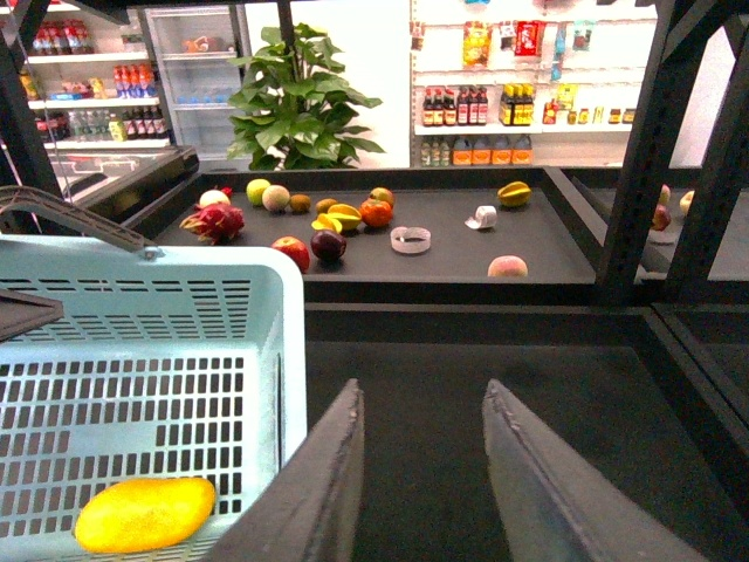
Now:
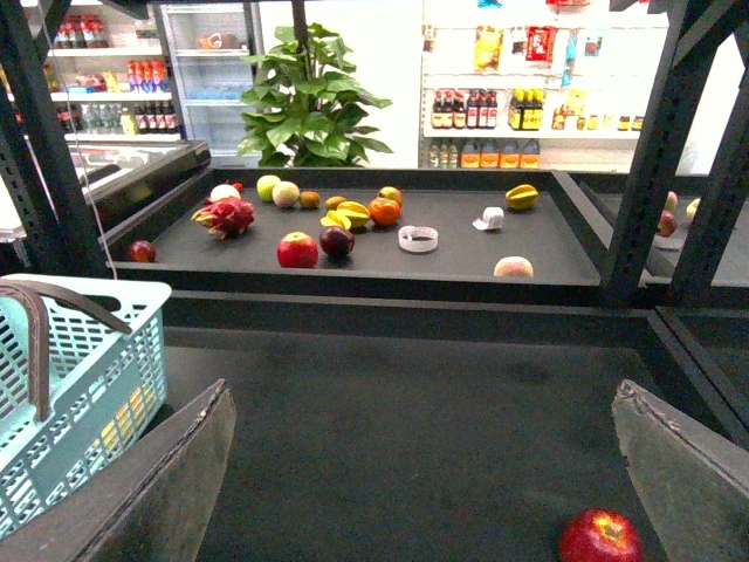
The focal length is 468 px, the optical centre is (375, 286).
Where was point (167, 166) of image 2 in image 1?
[156, 173]
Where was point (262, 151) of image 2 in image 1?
[252, 154]
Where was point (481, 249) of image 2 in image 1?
[475, 249]
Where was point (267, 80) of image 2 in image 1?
[255, 82]
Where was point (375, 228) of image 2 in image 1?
[366, 231]
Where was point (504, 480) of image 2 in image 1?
hidden
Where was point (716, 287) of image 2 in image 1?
[713, 282]
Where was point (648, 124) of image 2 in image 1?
[640, 120]
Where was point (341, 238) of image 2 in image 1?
[332, 241]
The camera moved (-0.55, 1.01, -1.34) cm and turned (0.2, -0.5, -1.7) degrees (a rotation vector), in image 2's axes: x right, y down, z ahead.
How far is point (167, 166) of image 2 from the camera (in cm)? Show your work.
In image 1: (156, 173)
Lens distortion: small
Without the rotation = (156, 173) rotated by (-0.2, 0.5, 1.7) degrees = (165, 169)
Shift in y = 169 - 166 = 3 px, too small to triangulate
Estimated depth ≈ 132.9 cm
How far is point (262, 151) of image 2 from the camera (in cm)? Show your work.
In image 1: (252, 154)
Lens distortion: small
Without the rotation = (252, 154) rotated by (-0.2, 0.5, 1.7) degrees = (260, 153)
Shift in x = 260 - 262 = -2 px, too small to triangulate
Estimated depth ≈ 212.2 cm
